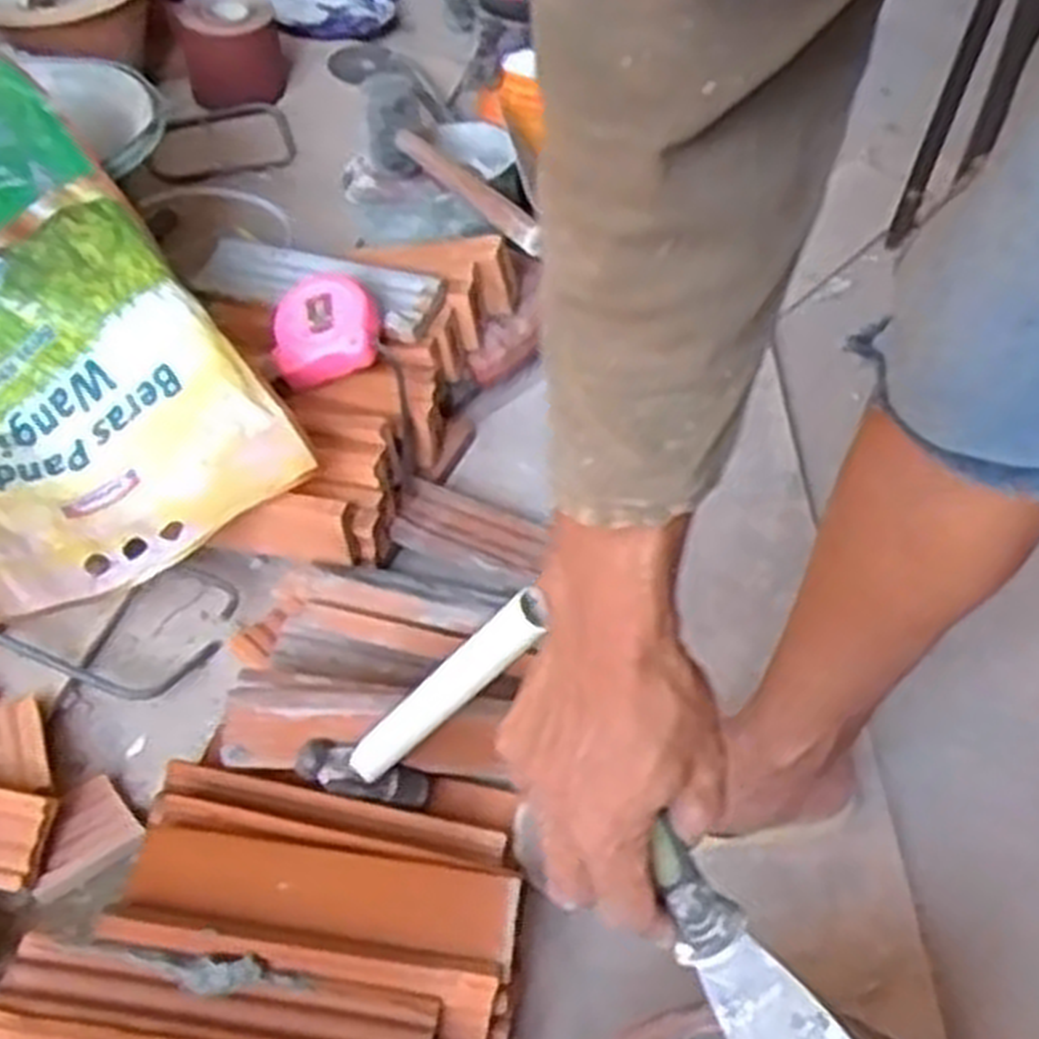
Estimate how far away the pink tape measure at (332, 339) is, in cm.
99.5
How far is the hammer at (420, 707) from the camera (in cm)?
72.0
